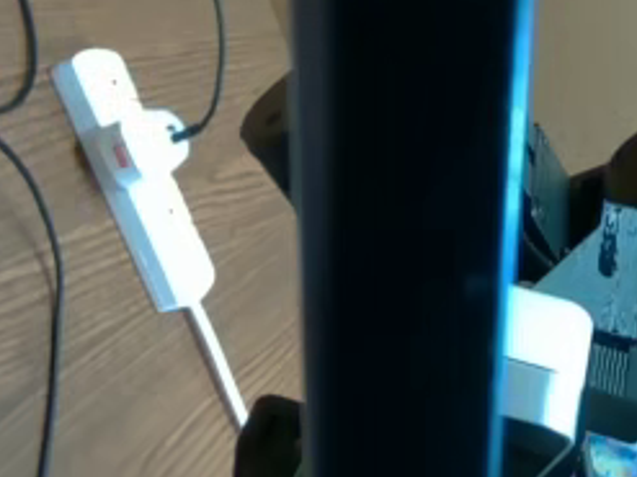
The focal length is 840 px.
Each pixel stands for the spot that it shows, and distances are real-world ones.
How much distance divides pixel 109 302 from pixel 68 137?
0.12 m

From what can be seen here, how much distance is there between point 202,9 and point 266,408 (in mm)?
710

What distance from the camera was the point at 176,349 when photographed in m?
0.67

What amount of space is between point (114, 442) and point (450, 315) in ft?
1.88

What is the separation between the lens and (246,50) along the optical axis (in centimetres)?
90.1

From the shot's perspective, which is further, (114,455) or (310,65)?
(114,455)

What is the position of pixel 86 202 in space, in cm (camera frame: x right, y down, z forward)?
(-16.7, -2.7, 63.1)

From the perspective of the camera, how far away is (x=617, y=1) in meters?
0.83

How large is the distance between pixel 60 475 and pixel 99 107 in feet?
0.85

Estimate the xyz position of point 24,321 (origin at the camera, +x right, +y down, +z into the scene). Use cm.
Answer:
(-18.4, 5.1, 55.4)

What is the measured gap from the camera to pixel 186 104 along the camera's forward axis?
2.546ft

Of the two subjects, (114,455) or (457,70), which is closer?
(457,70)

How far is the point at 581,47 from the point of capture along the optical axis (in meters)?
0.86

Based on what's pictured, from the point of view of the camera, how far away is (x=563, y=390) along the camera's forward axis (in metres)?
0.13

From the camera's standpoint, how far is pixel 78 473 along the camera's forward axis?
0.56m

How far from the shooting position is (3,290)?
0.55 m

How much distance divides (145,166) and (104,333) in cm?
12.2

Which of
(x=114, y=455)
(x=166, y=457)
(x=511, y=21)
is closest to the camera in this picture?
(x=511, y=21)

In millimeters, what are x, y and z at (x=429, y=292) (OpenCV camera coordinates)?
(7, 3, 52)

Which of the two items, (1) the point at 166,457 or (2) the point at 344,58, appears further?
(1) the point at 166,457

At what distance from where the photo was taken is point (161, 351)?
2.154 feet

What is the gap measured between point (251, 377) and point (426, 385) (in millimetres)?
702

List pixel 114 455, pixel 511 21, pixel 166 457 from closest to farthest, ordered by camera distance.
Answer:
pixel 511 21 → pixel 114 455 → pixel 166 457
